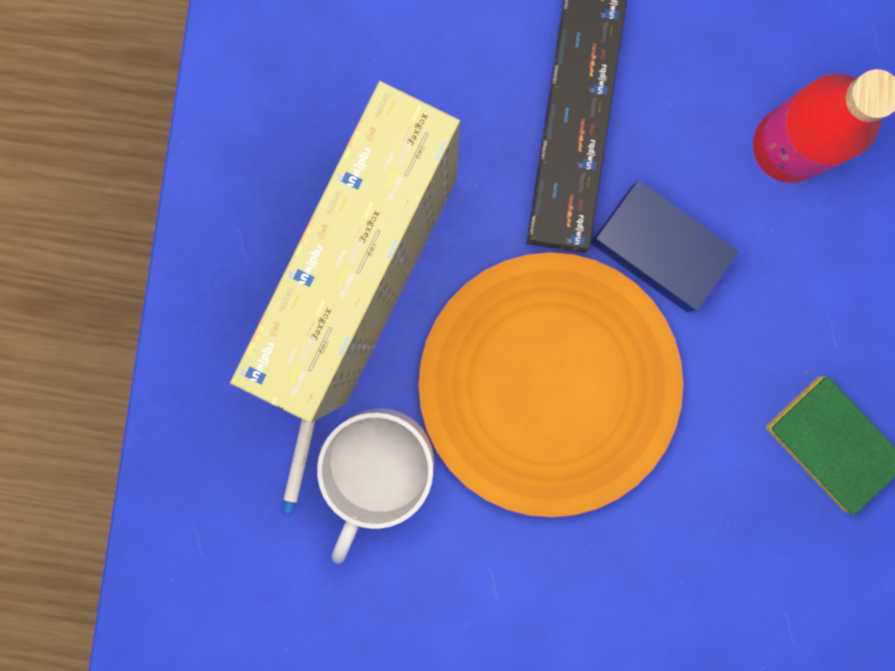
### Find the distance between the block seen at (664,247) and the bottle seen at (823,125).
0.164 meters.

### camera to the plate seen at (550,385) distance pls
1.146 meters.

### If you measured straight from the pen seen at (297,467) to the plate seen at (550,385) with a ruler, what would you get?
0.206 meters.

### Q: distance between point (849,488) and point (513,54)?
0.423 meters.

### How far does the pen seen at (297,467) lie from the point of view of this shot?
1.139 meters.

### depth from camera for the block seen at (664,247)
1.101 meters.

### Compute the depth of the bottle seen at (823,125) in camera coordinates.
0.985 meters.

